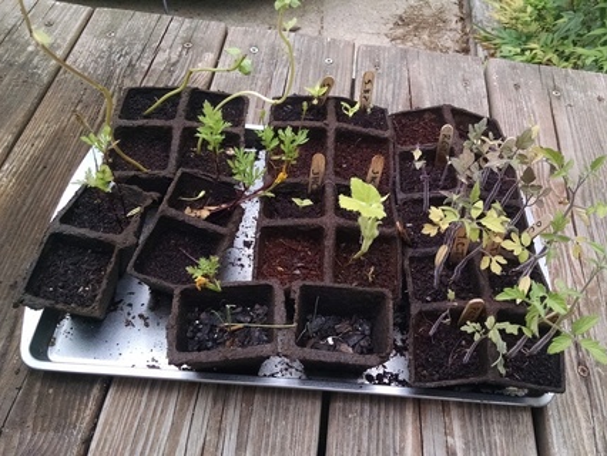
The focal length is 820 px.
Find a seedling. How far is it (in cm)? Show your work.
Location: (365, 211)
Edge pixels: (358, 178), (368, 250)
Span in the image = √((368 − 358)² + (250 − 178)²) = 73 px
Real span ≈ 4.3 cm
Depth = focal length × real span ÷ span in the image = 820 × 4.3 ÷ 73 = 48.3 cm
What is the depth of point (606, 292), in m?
0.604
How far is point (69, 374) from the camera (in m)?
0.529
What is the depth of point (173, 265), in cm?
56.1
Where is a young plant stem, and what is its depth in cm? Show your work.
Location: (187, 81)
Edge pixels: (144, 111), (245, 56)
Span in the image = √((245 − 144)² + (111 − 56)²) = 115 px
Real span ≈ 8.4 cm
Depth = focal length × real span ÷ span in the image = 820 × 8.4 ÷ 115 = 59.9 cm
